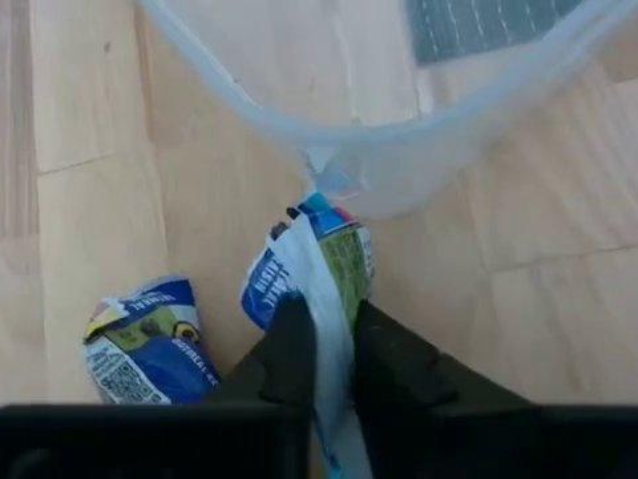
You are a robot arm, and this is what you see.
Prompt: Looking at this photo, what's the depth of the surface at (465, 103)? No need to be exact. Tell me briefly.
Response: Depth: 5 inches.

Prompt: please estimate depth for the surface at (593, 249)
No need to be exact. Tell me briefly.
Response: About 5 inches.

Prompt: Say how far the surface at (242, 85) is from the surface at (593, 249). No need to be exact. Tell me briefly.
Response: It's about 5 inches.

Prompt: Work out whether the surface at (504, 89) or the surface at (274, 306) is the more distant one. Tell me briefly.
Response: Probably the surface at (504, 89).

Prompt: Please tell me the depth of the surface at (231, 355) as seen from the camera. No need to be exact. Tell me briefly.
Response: Depth: 5 inches.

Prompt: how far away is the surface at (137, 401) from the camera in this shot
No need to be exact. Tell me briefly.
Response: The surface at (137, 401) sits about 4 inches away.

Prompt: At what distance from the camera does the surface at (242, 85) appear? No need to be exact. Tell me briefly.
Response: 6 inches from the camera.

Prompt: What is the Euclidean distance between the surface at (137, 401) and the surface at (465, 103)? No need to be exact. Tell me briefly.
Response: Roughly 5 inches in a straight line.

